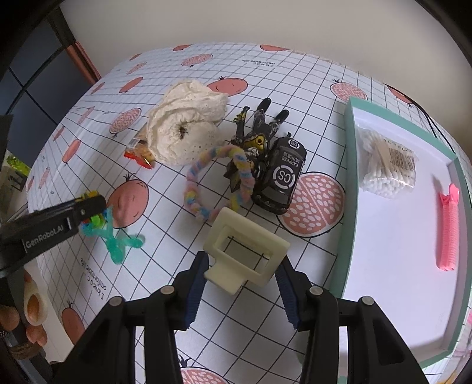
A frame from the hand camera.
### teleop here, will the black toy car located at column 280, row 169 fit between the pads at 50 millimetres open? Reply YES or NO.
YES

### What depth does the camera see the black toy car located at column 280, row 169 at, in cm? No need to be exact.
14 centimetres

